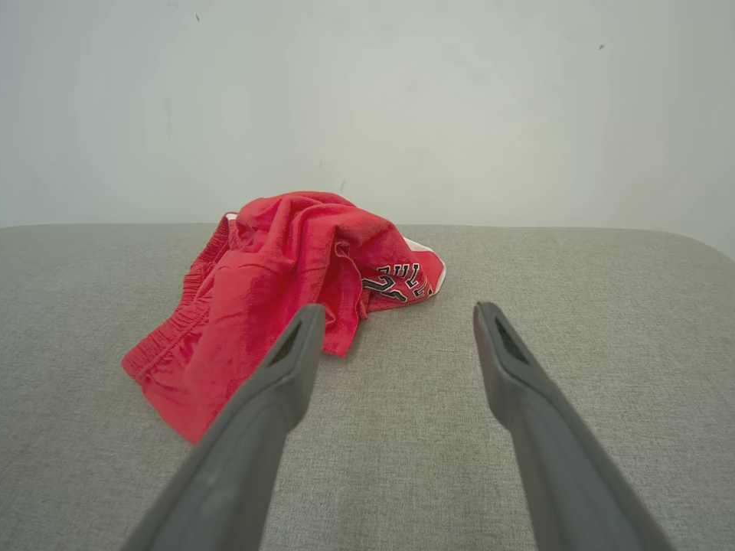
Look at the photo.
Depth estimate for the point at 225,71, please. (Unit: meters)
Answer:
About 0.620 m
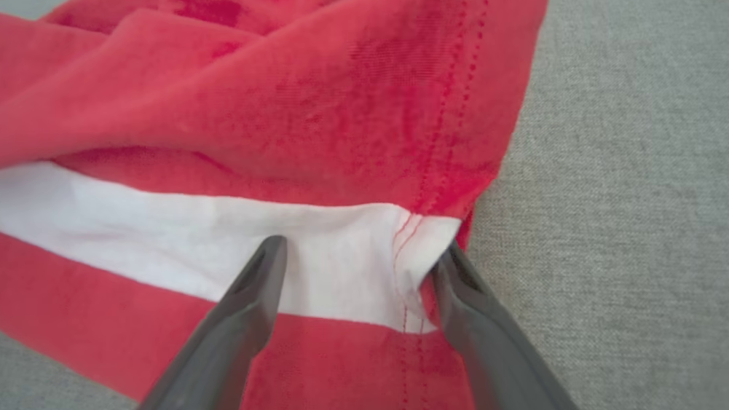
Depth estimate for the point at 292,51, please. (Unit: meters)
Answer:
About 0.098 m
